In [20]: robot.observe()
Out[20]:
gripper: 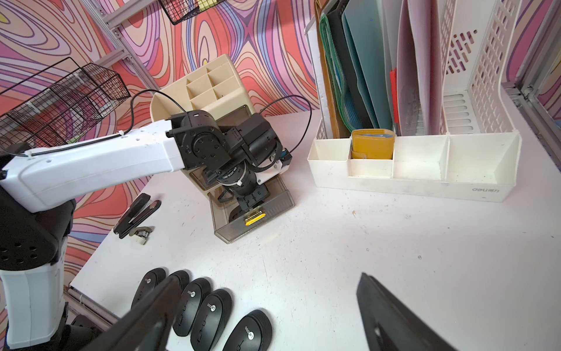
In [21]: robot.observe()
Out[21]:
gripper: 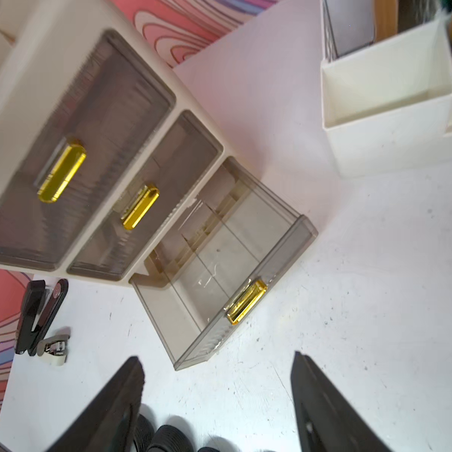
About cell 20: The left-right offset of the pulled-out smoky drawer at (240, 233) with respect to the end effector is 75 mm to the left.
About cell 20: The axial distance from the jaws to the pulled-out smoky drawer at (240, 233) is 297 mm.
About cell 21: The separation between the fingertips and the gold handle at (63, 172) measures 180 mm.
